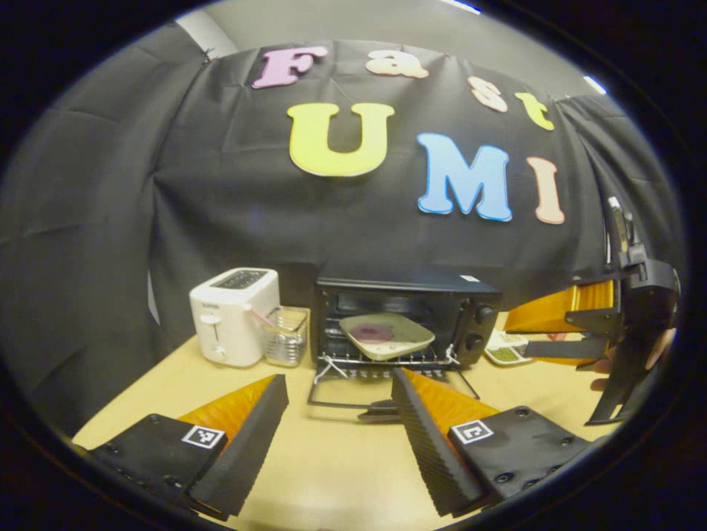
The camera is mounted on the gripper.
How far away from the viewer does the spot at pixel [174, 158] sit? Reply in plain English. Maybe 23.4 inches.
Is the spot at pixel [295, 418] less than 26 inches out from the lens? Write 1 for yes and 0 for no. 1
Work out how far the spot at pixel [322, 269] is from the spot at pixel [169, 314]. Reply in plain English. 29.2 inches
